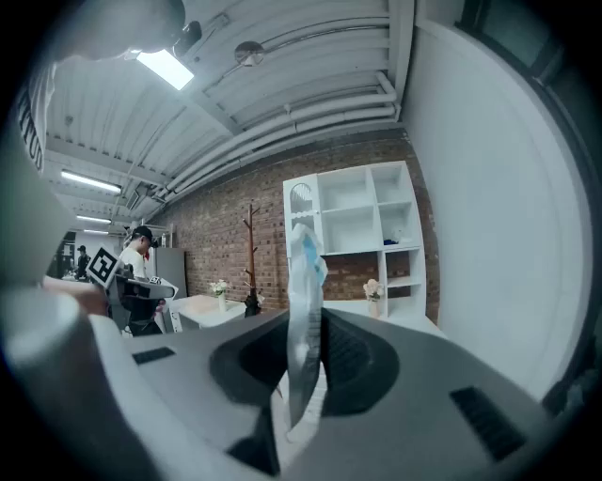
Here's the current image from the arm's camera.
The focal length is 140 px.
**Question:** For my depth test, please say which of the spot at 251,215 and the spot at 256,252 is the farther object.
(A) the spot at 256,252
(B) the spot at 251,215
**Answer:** (A)

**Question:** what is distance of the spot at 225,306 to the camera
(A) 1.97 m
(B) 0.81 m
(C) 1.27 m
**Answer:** (C)

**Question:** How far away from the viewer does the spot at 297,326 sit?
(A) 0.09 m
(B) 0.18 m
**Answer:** (A)

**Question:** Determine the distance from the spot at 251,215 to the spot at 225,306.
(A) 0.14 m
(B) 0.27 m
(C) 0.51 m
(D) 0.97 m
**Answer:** (D)

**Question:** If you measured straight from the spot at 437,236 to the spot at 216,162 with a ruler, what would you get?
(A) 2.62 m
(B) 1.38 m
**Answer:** (A)

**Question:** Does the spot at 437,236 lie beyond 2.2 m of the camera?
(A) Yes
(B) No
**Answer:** (B)

